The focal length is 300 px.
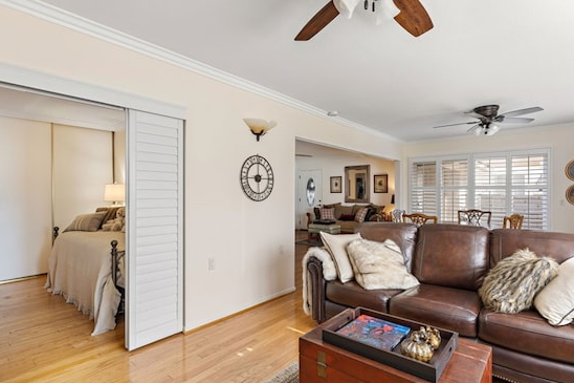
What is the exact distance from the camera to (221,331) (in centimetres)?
289

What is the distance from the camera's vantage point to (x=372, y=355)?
141 centimetres

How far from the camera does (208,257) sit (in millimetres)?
3046

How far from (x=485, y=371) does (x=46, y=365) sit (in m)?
2.94

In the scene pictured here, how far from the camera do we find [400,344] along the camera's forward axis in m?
1.49

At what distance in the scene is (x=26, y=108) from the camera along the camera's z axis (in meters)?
4.48

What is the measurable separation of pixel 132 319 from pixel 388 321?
205 centimetres

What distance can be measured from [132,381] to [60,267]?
2426mm

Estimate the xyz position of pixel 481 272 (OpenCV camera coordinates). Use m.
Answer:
(1.71, 0.71, 2.57)

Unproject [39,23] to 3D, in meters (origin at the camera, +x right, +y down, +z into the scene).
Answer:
(-1.63, -1.11, 2.10)

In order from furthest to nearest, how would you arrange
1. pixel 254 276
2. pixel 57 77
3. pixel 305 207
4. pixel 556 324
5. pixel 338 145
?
pixel 305 207
pixel 338 145
pixel 254 276
pixel 57 77
pixel 556 324

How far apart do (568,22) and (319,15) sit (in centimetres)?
185

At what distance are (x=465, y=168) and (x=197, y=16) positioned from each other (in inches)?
229

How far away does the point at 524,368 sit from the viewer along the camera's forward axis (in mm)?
1828

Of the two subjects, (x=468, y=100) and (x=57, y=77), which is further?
(x=468, y=100)

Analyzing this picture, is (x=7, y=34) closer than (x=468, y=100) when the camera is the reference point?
Yes

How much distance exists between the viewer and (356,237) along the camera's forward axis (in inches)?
121

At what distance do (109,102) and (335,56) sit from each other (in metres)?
1.88

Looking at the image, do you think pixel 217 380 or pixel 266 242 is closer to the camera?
pixel 217 380

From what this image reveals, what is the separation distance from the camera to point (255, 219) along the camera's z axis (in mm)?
3528

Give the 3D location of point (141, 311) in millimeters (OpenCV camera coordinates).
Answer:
(-1218, 1009, 2581)

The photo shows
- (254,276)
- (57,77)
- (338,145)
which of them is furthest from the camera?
(338,145)

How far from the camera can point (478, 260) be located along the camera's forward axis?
262 cm
